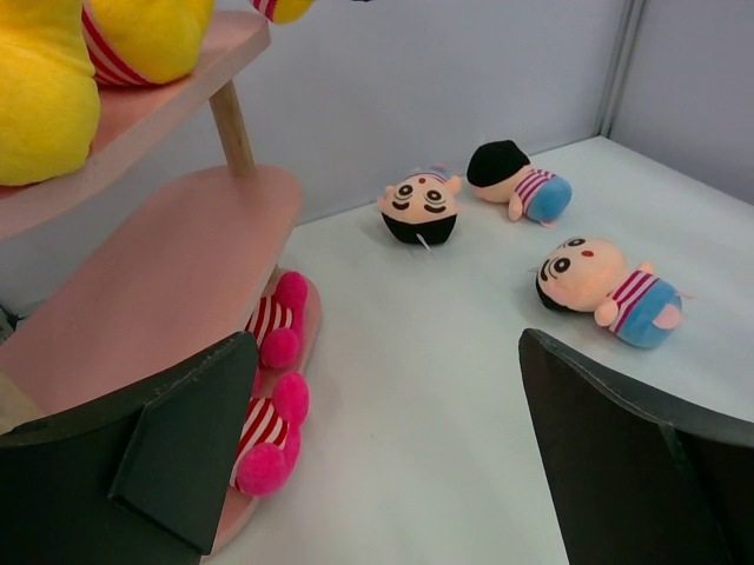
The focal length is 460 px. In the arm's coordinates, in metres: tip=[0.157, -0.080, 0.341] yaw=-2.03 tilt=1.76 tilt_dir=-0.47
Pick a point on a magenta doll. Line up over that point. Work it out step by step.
Magenta doll: at (273, 336)
Going straight down, the gripper lands: below the picture
Offset right in the picture ≈ -0.137 m
Offset up in the picture ≈ 0.232 m
Picture right, in the arm's axes = (cos(yaw), sin(yaw)) = (cos(-2.03), sin(-2.03)) = (-0.443, -0.896)
Picture up, in the arm's axes = (-sin(yaw), cos(yaw)) = (0.896, -0.443)
Move = offset right · picture right + offset up · picture up = -0.137 · (-0.443, -0.896) + 0.232 · (0.896, -0.443) = (0.269, 0.020) m
Target = tip + move = (0.157, -0.080) + (0.269, 0.020) = (0.426, -0.060) m
Length of the move = √(0.269² + 0.020²) = 0.270 m
Already lined up (within 0.02 m)? 0.270 ≥ 0.02, so no
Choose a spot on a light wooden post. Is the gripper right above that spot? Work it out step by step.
Light wooden post: at (232, 127)
Going straight down, the gripper lands: below the picture
Offset right in the picture ≈ -0.175 m
Offset up in the picture ≈ 0.389 m
Picture right, in the arm's axes = (cos(yaw), sin(yaw)) = (cos(-2.03), sin(-2.03)) = (-0.443, -0.896)
Picture up, in the arm's axes = (-sin(yaw), cos(yaw)) = (0.896, -0.443)
Move = offset right · picture right + offset up · picture up = -0.175 · (-0.443, -0.896) + 0.389 · (0.896, -0.443) = (0.426, -0.016) m
Target = tip + move = (0.157, -0.080) + (0.426, -0.016) = (0.583, -0.096) m
Length of the move = √(0.426² + (-0.016)²) = 0.426 m
Lined up (within 0.02 m)? 0.426 ≥ 0.02, so no
